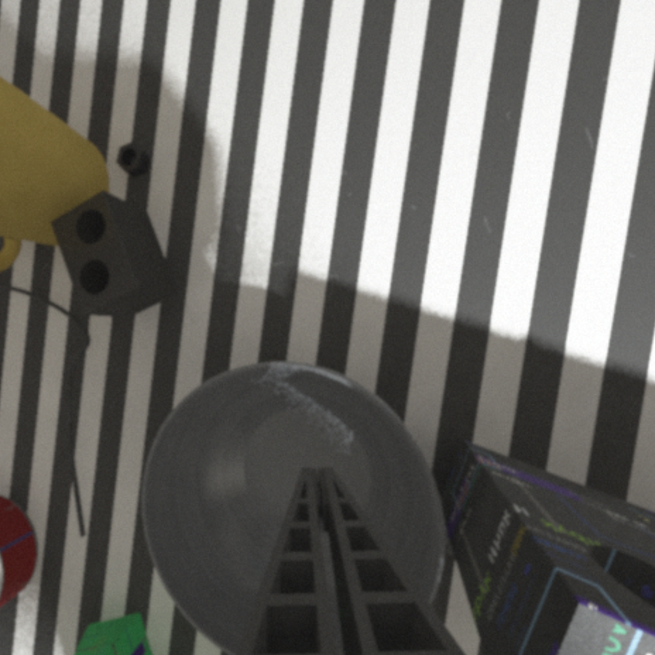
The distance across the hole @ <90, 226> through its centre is 0.9 inches.
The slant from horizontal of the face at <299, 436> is 0 deg.
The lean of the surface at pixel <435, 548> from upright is 7 deg.
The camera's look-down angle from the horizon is 81 deg.
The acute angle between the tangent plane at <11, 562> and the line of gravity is 0 deg.
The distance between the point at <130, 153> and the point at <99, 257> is 3.7 inches.
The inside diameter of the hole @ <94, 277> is 0.9 inches.
